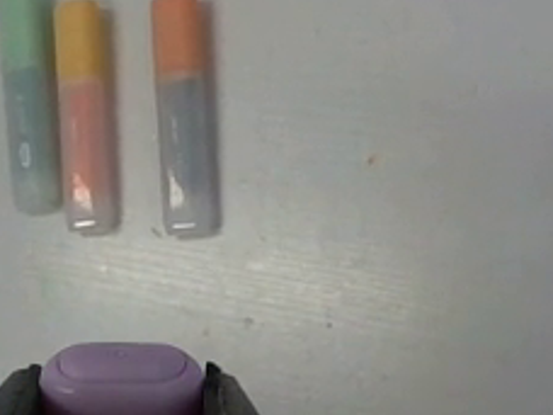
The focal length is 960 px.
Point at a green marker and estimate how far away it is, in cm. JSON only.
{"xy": [23, 6], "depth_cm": 49.0}
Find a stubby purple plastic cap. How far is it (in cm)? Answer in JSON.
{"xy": [124, 404], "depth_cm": 13.1}
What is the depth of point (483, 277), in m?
0.402
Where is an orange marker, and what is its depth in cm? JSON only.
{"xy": [81, 47], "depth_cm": 47.4}
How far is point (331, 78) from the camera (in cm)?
43.8
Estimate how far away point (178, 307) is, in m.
0.454
